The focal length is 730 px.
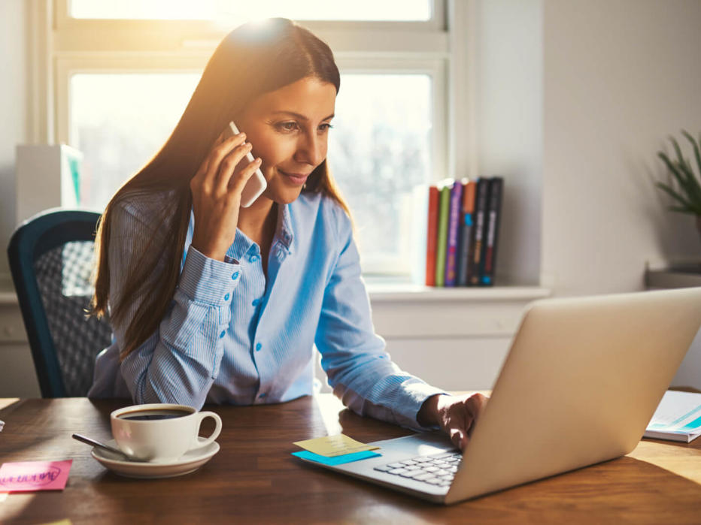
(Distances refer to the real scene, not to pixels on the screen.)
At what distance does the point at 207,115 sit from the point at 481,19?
1.56 metres

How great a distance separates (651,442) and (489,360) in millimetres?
1373

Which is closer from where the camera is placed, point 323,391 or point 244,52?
point 244,52

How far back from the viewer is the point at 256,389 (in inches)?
50.7

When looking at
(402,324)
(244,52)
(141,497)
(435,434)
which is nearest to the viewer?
(141,497)

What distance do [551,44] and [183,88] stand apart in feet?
3.93

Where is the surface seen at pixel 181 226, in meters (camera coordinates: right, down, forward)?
(-0.28, -0.06, 1.21)

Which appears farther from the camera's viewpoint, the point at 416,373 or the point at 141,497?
the point at 416,373

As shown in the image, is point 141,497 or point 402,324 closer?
point 141,497

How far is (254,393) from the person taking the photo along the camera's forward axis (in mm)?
1294

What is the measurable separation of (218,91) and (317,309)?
42cm

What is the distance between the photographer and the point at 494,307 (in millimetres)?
2316

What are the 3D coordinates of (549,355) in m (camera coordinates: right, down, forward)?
(0.19, 0.09, 0.70)

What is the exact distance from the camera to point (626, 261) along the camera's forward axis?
92.4 inches

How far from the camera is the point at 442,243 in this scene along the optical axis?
2318mm

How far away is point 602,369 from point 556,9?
176cm

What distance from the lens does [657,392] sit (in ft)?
2.90

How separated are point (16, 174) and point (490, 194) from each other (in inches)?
56.5

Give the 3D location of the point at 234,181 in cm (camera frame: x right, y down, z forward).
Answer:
(-19, -13, 117)

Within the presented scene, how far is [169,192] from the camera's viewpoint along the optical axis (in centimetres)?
128

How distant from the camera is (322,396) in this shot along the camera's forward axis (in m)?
1.27

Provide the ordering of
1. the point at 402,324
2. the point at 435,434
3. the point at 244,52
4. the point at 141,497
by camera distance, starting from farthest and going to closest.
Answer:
the point at 402,324 > the point at 244,52 > the point at 435,434 > the point at 141,497

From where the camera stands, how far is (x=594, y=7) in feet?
7.49
